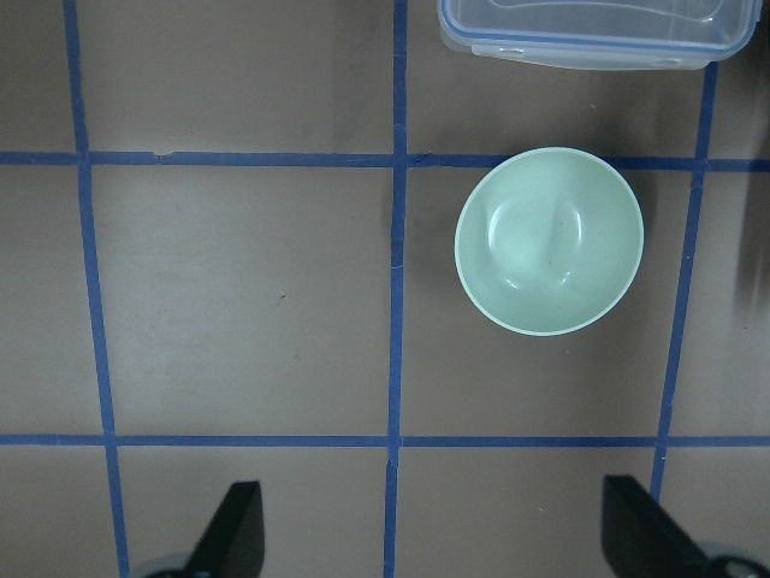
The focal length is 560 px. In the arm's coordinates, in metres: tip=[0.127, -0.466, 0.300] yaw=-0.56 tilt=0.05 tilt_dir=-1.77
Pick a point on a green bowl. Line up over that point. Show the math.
Green bowl: pixel (550, 239)
Where the gripper would land: (396, 302)
Error right in the picture ≈ 0.124 m
Error up in the picture ≈ 0.049 m
Picture right, in the arm's axes = (cos(yaw), sin(yaw)) = (cos(-0.56), sin(-0.56)) = (0.847, -0.531)
Picture up, in the arm's axes = (-sin(yaw), cos(yaw)) = (0.531, 0.847)
Move = error right × picture right + error up × picture up = 0.124 × (0.847, -0.531) + 0.049 × (0.531, 0.847) = (0.131, -0.024) m
Target = tip + move = (0.127, -0.466) + (0.131, -0.024) = (0.258, -0.490) m
Distance to move = √(0.131² + (-0.024)²) = 0.133 m
Lined up to begin with (within 0.02 m)? 0.133 ≥ 0.02, so no
